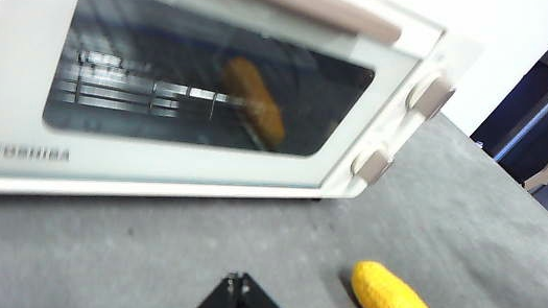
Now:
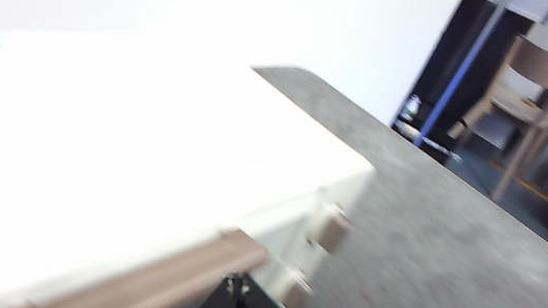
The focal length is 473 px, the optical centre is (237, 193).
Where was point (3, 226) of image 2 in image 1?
out of view
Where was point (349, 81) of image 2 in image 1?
hidden
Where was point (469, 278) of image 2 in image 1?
[522, 256]
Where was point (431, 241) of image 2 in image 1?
[490, 218]
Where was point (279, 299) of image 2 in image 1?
[358, 167]
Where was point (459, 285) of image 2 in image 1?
[512, 257]
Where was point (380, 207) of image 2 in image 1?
[445, 178]
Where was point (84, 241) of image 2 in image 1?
out of view
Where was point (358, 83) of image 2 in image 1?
hidden
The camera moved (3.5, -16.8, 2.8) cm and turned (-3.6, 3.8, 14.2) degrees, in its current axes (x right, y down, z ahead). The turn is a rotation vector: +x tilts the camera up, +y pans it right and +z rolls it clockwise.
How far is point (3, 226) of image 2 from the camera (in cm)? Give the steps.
Same point in image 1: out of view, so can't triangulate
Depth by eye ~ 20.7 cm
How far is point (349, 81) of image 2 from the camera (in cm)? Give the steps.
Same point in image 1: hidden, so can't triangulate
Depth by eye ~ 135.3 cm
